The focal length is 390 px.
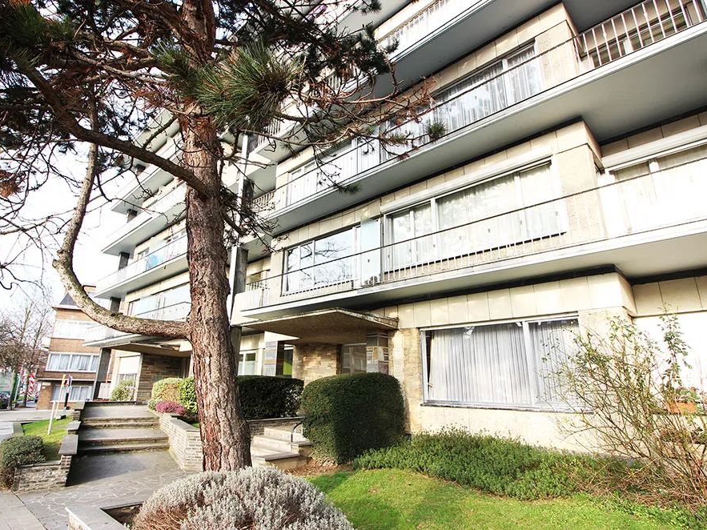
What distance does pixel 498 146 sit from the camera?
9.36 meters

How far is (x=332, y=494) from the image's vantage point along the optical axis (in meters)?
5.92

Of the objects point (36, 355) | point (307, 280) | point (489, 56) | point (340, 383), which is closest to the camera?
point (340, 383)

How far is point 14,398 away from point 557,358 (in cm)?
4654

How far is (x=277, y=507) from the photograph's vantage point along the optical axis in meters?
2.99

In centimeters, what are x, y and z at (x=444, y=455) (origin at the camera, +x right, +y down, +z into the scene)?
(159, 332, 694)

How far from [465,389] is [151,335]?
663cm

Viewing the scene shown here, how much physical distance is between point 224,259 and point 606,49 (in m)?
9.63

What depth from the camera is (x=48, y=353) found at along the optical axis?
35263 mm

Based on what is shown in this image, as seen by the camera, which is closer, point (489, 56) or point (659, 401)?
point (659, 401)

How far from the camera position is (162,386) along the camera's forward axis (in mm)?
14594

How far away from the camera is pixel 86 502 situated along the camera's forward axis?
6.15 meters

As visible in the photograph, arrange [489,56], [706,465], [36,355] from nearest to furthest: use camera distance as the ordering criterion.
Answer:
[706,465] → [489,56] → [36,355]

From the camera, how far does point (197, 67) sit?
326cm

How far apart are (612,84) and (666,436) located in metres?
6.25

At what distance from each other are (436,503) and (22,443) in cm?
759

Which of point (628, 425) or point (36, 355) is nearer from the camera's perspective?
point (628, 425)

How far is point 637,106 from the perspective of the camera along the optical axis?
26.2ft

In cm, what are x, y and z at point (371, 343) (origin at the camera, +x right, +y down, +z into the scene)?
(43, 193, 976)

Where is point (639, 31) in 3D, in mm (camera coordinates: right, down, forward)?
(5872, -4803, 8299)

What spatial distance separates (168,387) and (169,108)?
42.0 ft

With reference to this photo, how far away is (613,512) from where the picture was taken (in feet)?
15.2

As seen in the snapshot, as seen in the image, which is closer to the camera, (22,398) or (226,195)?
(226,195)
